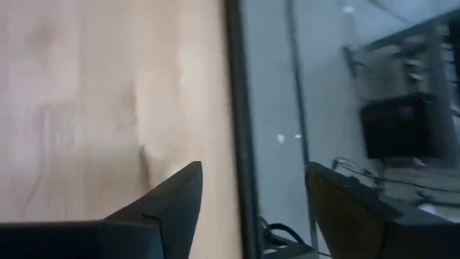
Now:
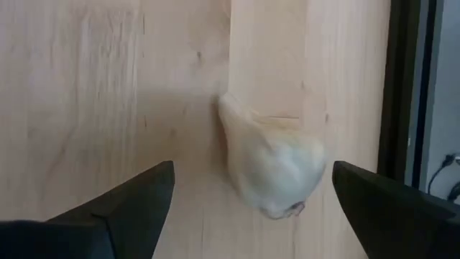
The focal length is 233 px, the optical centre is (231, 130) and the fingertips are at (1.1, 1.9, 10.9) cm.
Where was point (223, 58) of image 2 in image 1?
[133, 124]
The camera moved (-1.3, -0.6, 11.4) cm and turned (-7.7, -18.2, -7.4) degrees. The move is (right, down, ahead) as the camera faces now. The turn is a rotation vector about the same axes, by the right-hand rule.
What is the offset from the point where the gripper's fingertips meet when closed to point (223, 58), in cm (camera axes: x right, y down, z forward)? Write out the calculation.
Match in image 1: (133, 124)
Lens distortion: small
Corrected for the turn = (133, 124) rotated by (7.7, 18.2, 7.4) degrees = (215, 87)
Shift in y = 87 − 58 = 29 px
Pixels from centre = 87 − 130 = -43 px
Depth = (focal length × move down − pixels from centre × move ahead) ÷ shift = (233 × (-0.6) − (-43) × 11.4) ÷ 29 = (-139.8 − (-490.2)) ÷ 29 = 350.4 ÷ 29 = 12.1 cm
Right of the camera = (x − centre x) × depth ÷ focal length = (223 − 231) × 12.1 ÷ 233 = -0.4 cm
Down from the camera = (y − centre y) × depth ÷ focal length = (58 − 130) × 12.1 ÷ 233 = -3.7 cm
From the fingertips = (right, down, depth) − fingertips = (-0.4, -3.7, 12.1) − (1.1, 1.9, 10.9) = (-1.5, -5.6, 1.2) cm
Is that point where the fingertips would close? no
